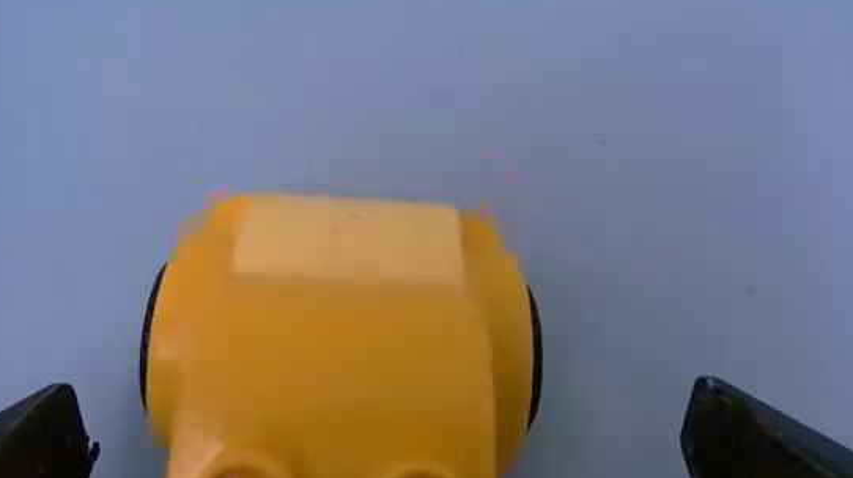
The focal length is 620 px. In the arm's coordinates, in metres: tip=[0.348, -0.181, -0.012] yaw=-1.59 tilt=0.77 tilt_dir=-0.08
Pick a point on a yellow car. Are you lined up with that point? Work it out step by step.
Yellow car: at (334, 349)
Where the gripper would land if lowered vertically: (385, 417)
Gap right in the picture ≈ -0.007 m
Gap up in the picture ≈ 0.008 m
Picture right, in the arm's axes = (cos(yaw), sin(yaw)) = (cos(-1.59), sin(-1.59)) = (-0.019, -1.000)
Picture up, in the arm's axes = (-sin(yaw), cos(yaw)) = (1.000, -0.019)
Move = gap right * picture right + gap up * picture up = -0.007 * (-0.019, -1.000) + 0.008 * (1.000, -0.019) = (0.008, 0.007) m
Target = tip + move = (0.348, -0.181) + (0.008, 0.007) = (0.356, -0.174) m
Distance to move = sqrt(0.008^2 + 0.007^2) = 0.011 m
Lined up (within 0.02 m)? 0.011 < 0.02, so yes
